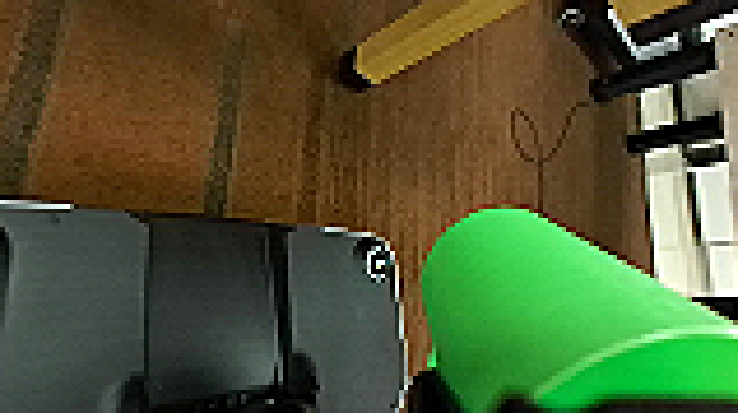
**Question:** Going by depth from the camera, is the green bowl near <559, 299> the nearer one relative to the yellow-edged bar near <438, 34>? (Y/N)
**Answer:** Y

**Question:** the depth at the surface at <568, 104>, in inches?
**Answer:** 82.4 in

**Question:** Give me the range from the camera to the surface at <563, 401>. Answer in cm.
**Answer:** 12.0 cm

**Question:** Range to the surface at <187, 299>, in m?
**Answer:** 0.527 m

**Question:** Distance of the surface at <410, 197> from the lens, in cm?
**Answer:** 125.0 cm

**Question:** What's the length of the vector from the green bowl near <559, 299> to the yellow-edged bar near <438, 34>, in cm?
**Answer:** 84.5 cm

